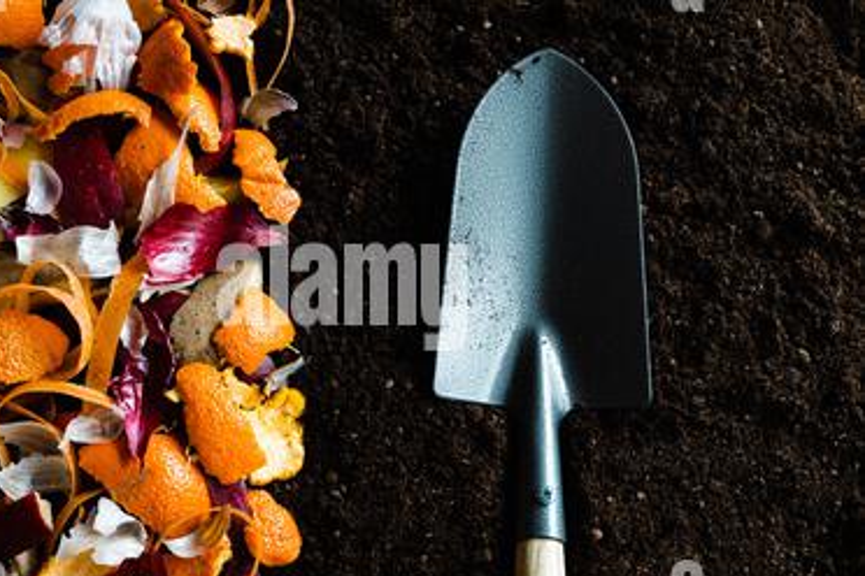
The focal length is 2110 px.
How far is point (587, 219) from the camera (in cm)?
92.5
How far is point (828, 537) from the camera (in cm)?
92.2
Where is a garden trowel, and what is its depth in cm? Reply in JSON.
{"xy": [542, 279], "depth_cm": 92.2}
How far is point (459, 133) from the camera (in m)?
0.946
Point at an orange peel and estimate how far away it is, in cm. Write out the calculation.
Position in the image: (152, 484)
Edges: (84, 447), (208, 514)
Apparent size = sqrt((208 - 84)**2 + (514 - 447)**2) = 141 px
Physical size ~ 5.5 cm
Depth = focal length * physical size / apparent size = 2110 * 5.5 / 141 = 82.3 cm
